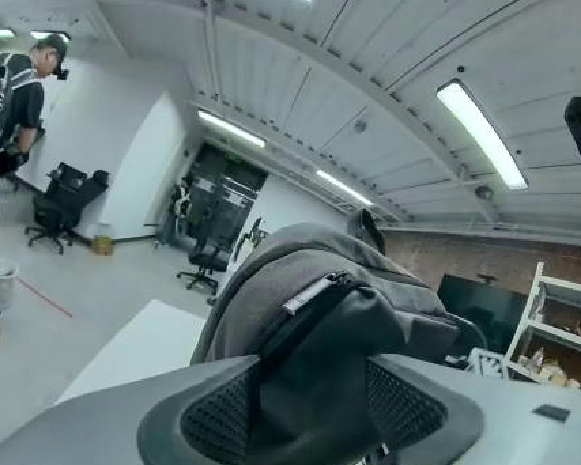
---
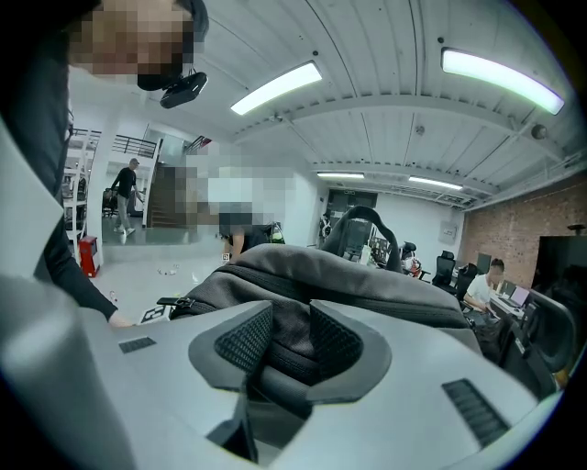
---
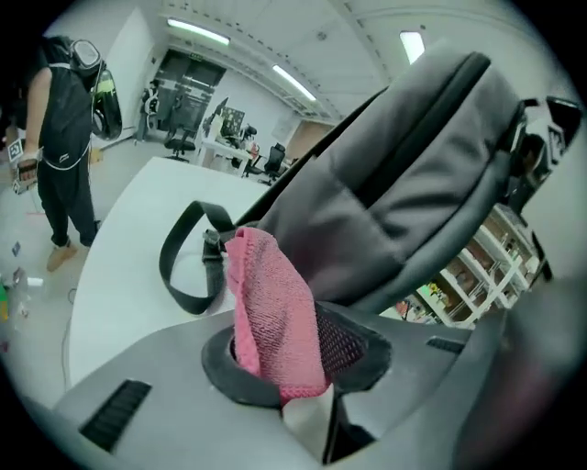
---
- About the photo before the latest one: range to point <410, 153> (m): 2.04
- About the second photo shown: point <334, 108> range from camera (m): 1.45
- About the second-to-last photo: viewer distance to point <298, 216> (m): 4.02
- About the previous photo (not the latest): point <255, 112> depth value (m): 1.96
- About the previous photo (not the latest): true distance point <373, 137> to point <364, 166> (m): 1.13
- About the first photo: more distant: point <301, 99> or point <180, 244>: point <180, 244>
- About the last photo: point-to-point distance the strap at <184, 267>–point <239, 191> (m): 0.39
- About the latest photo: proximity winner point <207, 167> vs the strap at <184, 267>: strap at <184, 267>
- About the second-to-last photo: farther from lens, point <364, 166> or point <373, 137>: point <364, 166>
